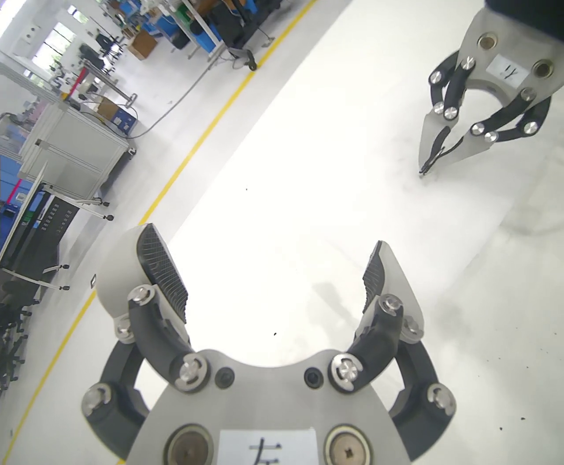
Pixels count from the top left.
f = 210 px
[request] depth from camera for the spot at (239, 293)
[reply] About 33 cm.
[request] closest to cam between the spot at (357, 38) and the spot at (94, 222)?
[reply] The spot at (357, 38).
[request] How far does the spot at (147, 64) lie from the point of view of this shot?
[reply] About 400 cm.
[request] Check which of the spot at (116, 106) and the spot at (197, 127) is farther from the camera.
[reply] The spot at (116, 106).
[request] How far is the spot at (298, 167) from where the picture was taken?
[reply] About 35 cm.
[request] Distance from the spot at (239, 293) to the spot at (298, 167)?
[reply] About 22 cm.
